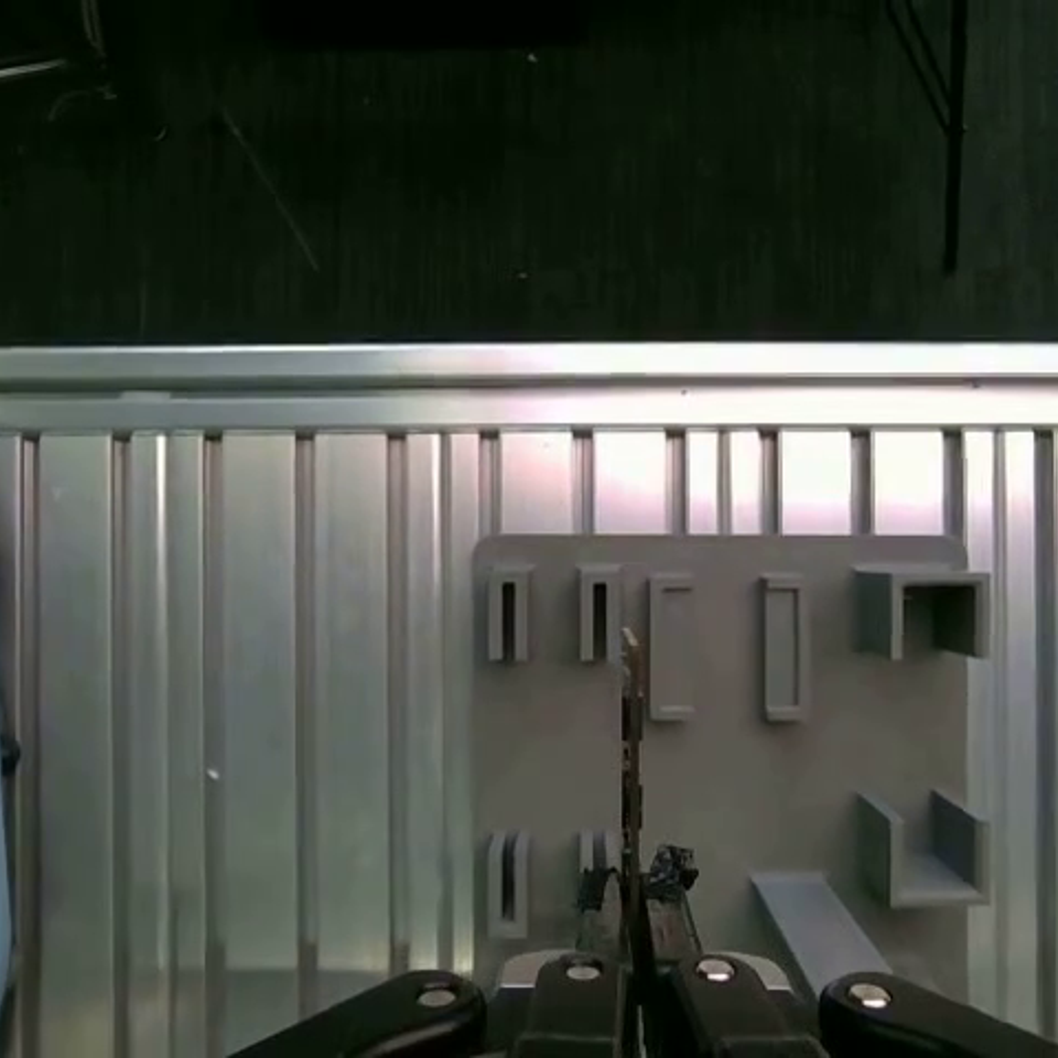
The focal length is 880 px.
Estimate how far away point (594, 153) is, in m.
1.177
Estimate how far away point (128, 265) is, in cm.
118.1
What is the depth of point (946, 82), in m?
1.073
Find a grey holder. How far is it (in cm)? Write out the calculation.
Pixel: (944, 876)
Opposite edges: (859, 852), (987, 848)
Span in pixels = √((987 − 859)² + (852 − 848)²) = 128 px
Physical span ≈ 4.8 cm
Depth = focal length × physical span / span in pixels = 880 × 4.8 / 128 = 33.0 cm
